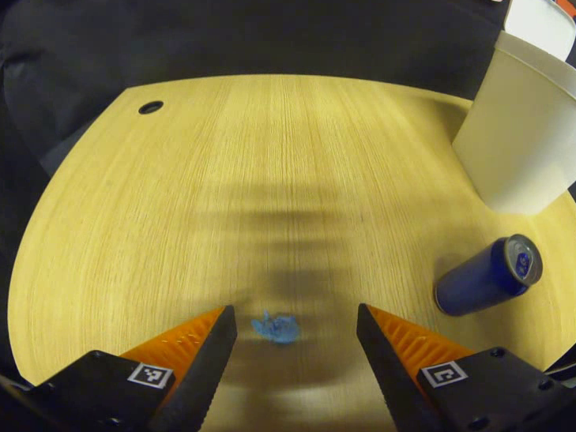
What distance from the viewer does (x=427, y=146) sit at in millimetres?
330

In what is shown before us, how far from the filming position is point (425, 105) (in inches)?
16.33

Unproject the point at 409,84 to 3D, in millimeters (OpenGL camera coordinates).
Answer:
(281, 342, -462)

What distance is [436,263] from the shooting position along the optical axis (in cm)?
22.3

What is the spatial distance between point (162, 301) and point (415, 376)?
0.20 meters

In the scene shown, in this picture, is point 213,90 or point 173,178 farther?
point 213,90

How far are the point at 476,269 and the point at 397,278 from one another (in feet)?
0.26

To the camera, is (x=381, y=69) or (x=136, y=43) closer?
(x=136, y=43)

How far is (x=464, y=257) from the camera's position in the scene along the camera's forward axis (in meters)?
0.23

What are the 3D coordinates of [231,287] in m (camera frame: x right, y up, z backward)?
(-0.049, -0.070, -0.207)

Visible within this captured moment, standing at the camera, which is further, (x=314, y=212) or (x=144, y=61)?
(x=144, y=61)

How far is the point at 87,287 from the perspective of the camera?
0.623 ft

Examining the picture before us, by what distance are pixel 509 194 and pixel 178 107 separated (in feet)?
1.74

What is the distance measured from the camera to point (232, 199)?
0.857 ft

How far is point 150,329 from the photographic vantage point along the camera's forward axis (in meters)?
0.18

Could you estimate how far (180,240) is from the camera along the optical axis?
0.23 meters

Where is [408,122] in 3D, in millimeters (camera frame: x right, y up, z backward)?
(201, 176, -364)

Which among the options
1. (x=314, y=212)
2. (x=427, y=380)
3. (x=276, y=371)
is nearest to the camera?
(x=427, y=380)

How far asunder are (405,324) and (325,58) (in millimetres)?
533

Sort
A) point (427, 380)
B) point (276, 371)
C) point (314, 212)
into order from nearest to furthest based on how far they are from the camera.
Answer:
1. point (427, 380)
2. point (276, 371)
3. point (314, 212)

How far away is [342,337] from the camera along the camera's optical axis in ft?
0.60

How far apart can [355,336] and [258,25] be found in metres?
0.55

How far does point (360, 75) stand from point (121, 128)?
49.6 centimetres
